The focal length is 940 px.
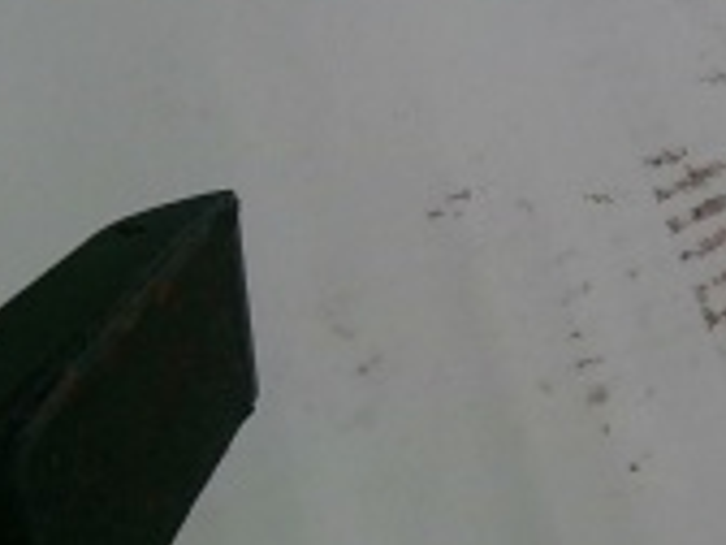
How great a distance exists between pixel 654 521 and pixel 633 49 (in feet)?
0.513

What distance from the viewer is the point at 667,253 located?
28.6cm

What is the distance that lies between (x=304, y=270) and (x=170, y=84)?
0.083 m

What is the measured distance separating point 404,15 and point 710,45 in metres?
0.109

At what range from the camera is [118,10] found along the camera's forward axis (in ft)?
1.128

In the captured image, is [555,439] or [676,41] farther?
[676,41]

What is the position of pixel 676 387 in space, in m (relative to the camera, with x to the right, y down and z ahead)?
(0.093, 0.035, 0.271)

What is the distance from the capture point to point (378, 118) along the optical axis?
31.6cm

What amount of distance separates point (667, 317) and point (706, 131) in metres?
0.067

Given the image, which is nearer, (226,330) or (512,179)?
(226,330)

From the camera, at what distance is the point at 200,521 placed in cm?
28.0

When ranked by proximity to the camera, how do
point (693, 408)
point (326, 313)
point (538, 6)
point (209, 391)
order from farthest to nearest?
point (538, 6), point (326, 313), point (693, 408), point (209, 391)

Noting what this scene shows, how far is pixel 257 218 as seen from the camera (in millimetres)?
309

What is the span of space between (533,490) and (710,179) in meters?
0.114

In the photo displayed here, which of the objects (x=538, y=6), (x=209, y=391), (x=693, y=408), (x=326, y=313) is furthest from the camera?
(x=538, y=6)

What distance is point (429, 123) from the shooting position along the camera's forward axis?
313 mm

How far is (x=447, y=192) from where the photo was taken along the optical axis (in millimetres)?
303

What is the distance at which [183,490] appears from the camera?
88mm

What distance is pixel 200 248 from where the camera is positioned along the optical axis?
8.8cm

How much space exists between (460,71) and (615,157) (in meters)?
0.061

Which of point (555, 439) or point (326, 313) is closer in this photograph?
point (555, 439)

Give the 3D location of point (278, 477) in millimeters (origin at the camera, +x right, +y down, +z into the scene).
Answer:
(-21, 57, 281)

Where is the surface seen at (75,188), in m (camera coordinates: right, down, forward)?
(-0.088, -0.028, 0.322)
